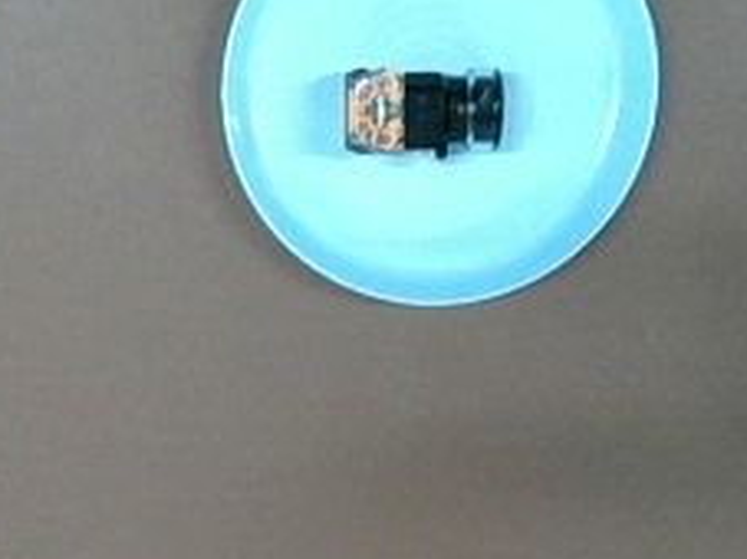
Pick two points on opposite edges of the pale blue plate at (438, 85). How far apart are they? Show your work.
Actual size ~ 18.5 cm
Edge pixels: (222, 85), (656, 85)
Size in the image = 656 - 222 = 434 px
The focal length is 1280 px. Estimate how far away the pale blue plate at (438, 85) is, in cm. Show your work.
Distance from the camera = focal length * actual size / size in the image = 1280 * 18.5 / 434 = 54.6 cm
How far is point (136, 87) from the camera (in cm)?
57.1
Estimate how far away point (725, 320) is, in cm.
57.7
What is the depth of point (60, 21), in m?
0.567
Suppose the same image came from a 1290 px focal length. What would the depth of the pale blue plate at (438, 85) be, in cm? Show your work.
Distance from the camera = focal length * actual size / size in the image = 1290 * 18.5 / 434 = 55.0 cm
